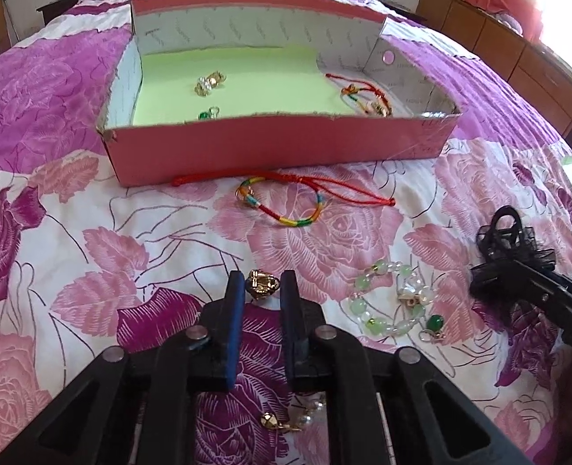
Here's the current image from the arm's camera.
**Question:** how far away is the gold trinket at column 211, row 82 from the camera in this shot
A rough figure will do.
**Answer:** 21 cm

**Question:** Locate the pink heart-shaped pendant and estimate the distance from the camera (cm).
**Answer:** I can't answer that: there isn't a pink heart-shaped pendant in the photo.

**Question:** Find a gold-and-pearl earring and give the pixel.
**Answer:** column 306, row 418

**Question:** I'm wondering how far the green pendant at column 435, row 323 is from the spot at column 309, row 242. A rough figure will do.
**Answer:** 9 cm

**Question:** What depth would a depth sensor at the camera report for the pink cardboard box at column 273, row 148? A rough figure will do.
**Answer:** 15 cm

